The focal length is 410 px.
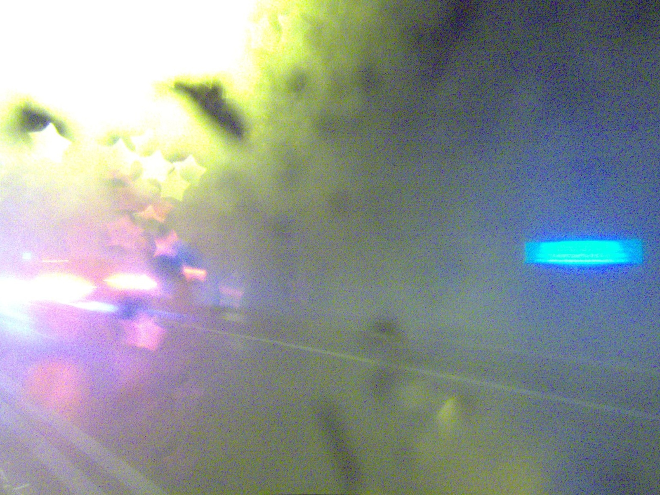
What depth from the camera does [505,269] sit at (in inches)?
240

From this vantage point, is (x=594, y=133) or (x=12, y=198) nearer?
(x=594, y=133)

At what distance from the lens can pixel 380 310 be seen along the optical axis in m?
7.32

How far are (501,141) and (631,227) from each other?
6.40 feet

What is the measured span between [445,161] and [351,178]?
186cm

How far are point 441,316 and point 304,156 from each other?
4.11m

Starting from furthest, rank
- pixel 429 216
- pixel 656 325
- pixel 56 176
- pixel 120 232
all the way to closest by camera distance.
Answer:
pixel 56 176 > pixel 120 232 > pixel 429 216 > pixel 656 325

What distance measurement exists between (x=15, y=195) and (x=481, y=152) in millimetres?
22812

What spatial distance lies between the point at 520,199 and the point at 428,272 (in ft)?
5.77

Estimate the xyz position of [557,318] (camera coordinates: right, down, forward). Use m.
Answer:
(3.03, 0.93, 5.62)

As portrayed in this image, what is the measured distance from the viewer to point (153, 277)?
478 centimetres

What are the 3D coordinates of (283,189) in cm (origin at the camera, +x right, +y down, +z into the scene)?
(-102, -123, 897)

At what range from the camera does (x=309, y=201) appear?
8.57 metres

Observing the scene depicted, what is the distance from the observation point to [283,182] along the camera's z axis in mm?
8978

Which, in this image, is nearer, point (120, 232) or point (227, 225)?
point (227, 225)

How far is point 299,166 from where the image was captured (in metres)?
8.60

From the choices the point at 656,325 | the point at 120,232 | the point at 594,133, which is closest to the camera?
the point at 656,325

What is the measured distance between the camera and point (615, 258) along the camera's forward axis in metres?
5.31

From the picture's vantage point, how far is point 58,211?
17.8m

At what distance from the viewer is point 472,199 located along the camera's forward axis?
6.46 metres

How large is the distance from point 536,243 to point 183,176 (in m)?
8.98

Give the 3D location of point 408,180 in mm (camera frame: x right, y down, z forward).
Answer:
(1334, -1113, 7079)

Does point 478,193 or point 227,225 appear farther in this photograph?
point 227,225
